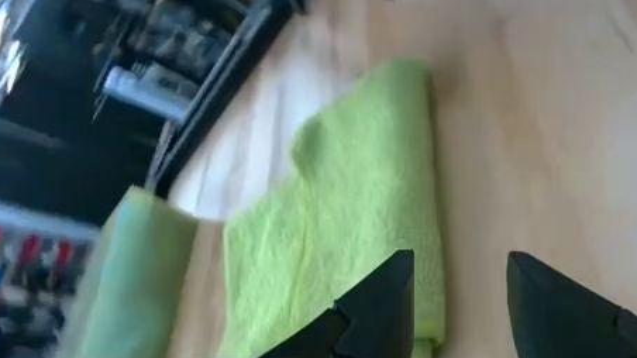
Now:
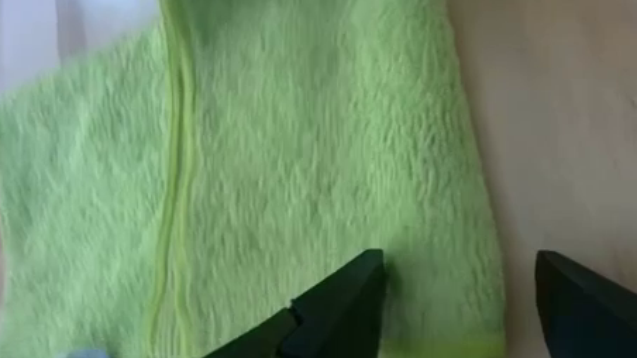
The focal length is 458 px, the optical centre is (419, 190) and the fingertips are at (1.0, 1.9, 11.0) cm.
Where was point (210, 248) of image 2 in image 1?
[310, 296]
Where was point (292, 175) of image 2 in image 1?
[346, 246]
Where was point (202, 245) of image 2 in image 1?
[306, 295]
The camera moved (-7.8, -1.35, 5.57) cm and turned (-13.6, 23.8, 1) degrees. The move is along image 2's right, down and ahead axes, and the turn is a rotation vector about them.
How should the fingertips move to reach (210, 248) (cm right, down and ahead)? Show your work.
Match in image 1: (310, 296)
Lens distortion: small
Without the rotation = (310, 296) rotated by (13.6, -23.8, -1) degrees = (80, 198)
Parallax in x = 80 - 210 = -130 px
Pixels from centre = 80 - 419 = -339 px
Depth = (focal length × move right - pixels from centre × move ahead) / parallax = (458 × (-7.8) - (-339) × 5.57) / (-130) = (-3572.4 - (-1888.23)) / (-130) = -1684.17 / (-130) = 13.0 cm
Right of the camera = (x - centre x) × depth / focal length = (210 - 419) × 13.0 / 458 = -5.9 cm
Down from the camera = (y - centre y) × depth / focal length = (248 - 190) × 13.0 / 458 = 1.6 cm
From the fingertips = (right, down, depth) - fingertips = (-5.9, 1.6, 13.0) - (1.0, 1.9, 11.0) = (-6.9, -0.3, 2.0) cm
Between the fingers? no
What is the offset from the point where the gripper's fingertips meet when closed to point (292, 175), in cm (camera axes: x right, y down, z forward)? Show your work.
Match in image 1: (346, 246)
Lens distortion: small
Without the rotation = (346, 246) rotated by (13.6, -23.8, -1) degrees = (123, 139)
Parallax in x = 123 - 292 = -169 px
Pixels from centre = 123 - 419 = -296 px
Depth = (focal length × move right - pixels from centre × move ahead) / parallax = (458 × (-7.8) - (-296) × 5.57) / (-169) = (-3572.4 - (-1648.72)) / (-169) = -1923.68 / (-169) = 11.4 cm
Right of the camera = (x - centre x) × depth / focal length = (292 - 419) × 11.4 / 458 = -3.2 cm
Down from the camera = (y - centre y) × depth / focal length = (175 - 190) × 11.4 / 458 = -0.4 cm
From the fingertips = (right, down, depth) - fingertips = (-3.2, -0.4, 11.4) - (1.0, 1.9, 11.0) = (-4.2, -2.3, 0.4) cm
Between the fingers? no
